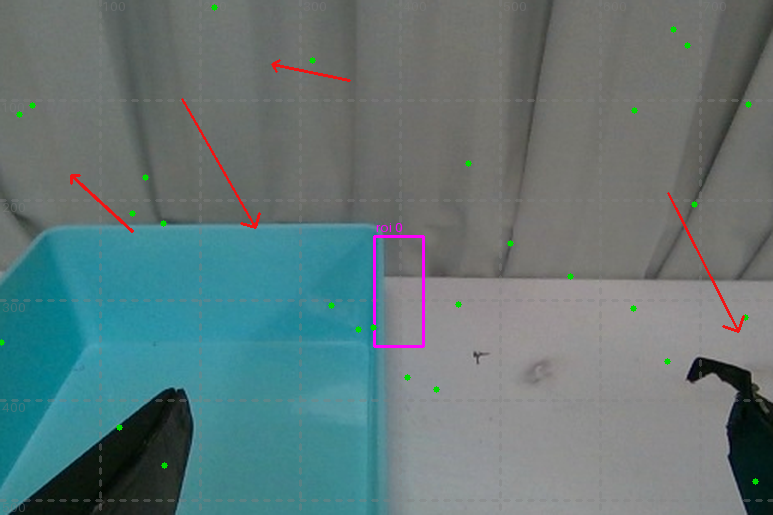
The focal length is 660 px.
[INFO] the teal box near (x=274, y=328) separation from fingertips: 426 millimeters
